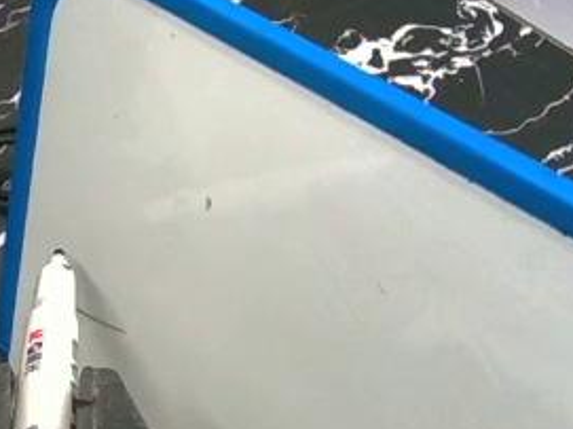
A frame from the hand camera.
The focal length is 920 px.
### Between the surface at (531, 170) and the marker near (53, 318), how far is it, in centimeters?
Around 8.1 centimeters, point to point.

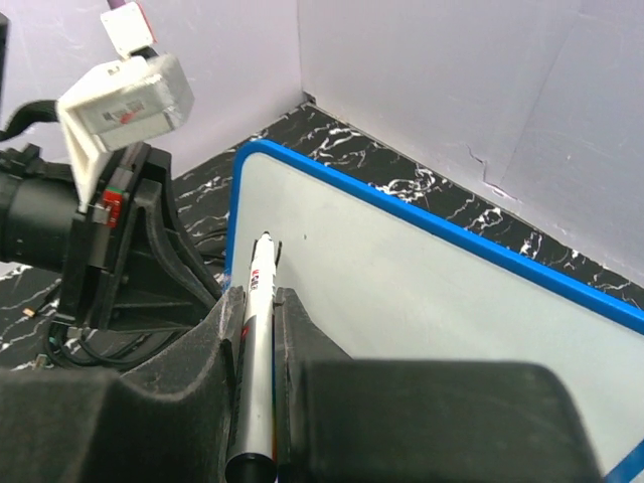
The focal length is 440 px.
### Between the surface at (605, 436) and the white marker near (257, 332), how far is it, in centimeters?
Around 14.0 centimeters, point to point.

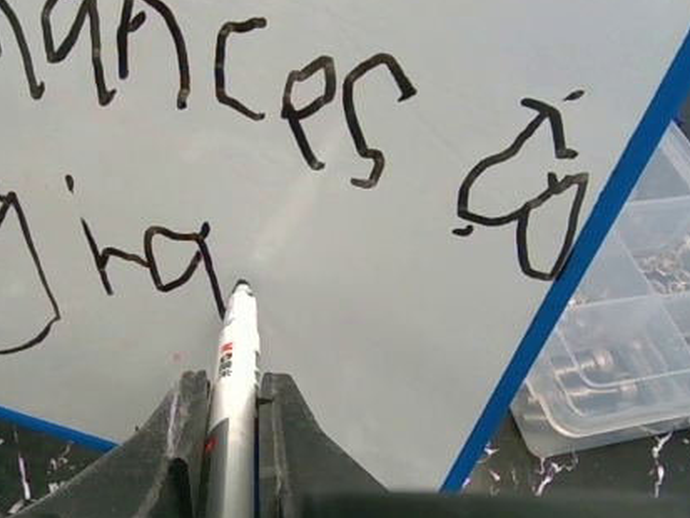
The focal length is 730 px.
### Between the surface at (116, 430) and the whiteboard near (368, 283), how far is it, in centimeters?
Around 11.0 centimeters, point to point.

